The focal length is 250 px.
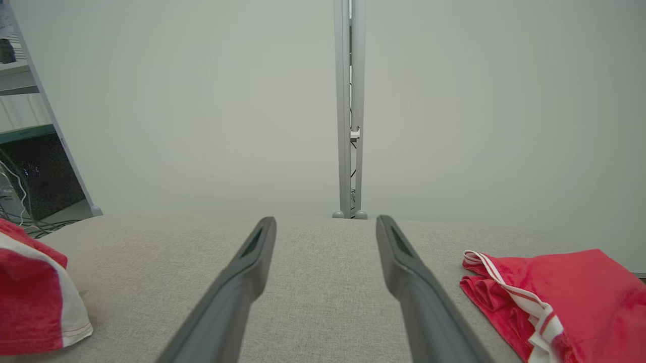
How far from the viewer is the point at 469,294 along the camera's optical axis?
28.7cm

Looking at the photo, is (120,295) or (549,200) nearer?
(120,295)

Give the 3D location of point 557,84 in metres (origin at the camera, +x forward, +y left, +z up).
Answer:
(0.582, -0.578, 0.234)

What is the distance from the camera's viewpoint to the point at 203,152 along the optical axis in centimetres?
80.0

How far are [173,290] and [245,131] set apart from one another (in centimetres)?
53.0

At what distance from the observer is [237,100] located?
725 millimetres

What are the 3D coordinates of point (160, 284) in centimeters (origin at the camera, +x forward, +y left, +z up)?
(32.5, 21.2, -13.6)

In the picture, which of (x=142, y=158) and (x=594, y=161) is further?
(x=142, y=158)

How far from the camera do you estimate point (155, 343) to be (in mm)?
247

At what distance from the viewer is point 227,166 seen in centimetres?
80.7

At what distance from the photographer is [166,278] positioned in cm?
33.4

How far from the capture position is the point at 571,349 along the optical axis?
0.180m

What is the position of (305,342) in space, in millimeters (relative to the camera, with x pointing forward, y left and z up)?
(241, 15, -158)

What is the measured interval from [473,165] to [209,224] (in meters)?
0.687

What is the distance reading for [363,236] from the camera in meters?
0.421

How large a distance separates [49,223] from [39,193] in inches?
6.14

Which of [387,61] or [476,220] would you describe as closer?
[387,61]

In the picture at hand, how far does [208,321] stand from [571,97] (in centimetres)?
86.4

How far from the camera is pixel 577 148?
0.624 metres

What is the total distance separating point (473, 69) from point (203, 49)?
714 mm

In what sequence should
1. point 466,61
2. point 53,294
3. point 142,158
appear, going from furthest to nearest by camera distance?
point 142,158 > point 466,61 > point 53,294

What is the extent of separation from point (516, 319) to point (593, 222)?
0.729 meters

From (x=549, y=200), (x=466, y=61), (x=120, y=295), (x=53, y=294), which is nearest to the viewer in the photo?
(x=53, y=294)
